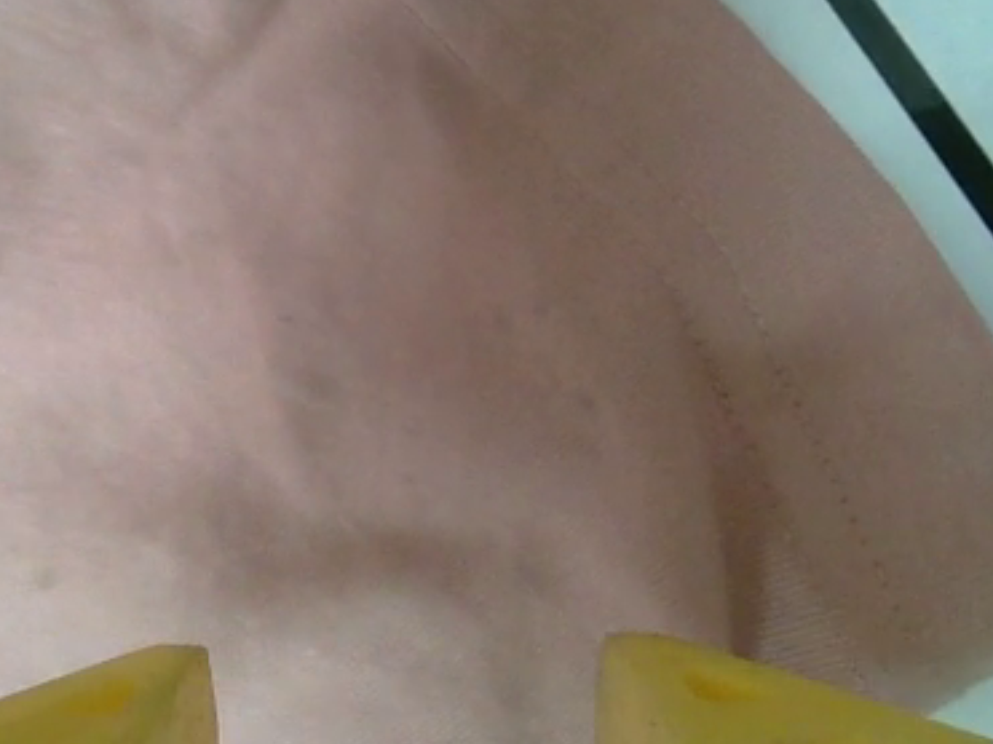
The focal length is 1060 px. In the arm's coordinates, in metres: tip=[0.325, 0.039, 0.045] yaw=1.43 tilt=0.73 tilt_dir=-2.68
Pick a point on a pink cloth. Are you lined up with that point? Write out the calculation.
Pink cloth: at (140, 186)
Going straight down, the gripper lands at: (528, 631)
Gap right in the image ~ -0.057 m
Gap up in the image ~ 0.060 m
Image right, in the arm's axes = (cos(yaw), sin(yaw)) = (cos(1.43), sin(1.43)) = (0.140, 0.990)
Image up, in the arm's axes = (-sin(yaw), cos(yaw)) = (-0.990, 0.140)
Move = gap right * image right + gap up * image up = -0.057 * (0.140, 0.990) + 0.060 * (-0.990, 0.140) = (-0.067, -0.048) m
Target = tip + move = (0.325, 0.039) + (-0.067, -0.048) = (0.258, -0.009) m
Length of the move = sqrt((-0.067)**2 + (-0.048)**2) = 0.082 m
Lined up (within 0.02 m)? 0.082 >= 0.02, so no
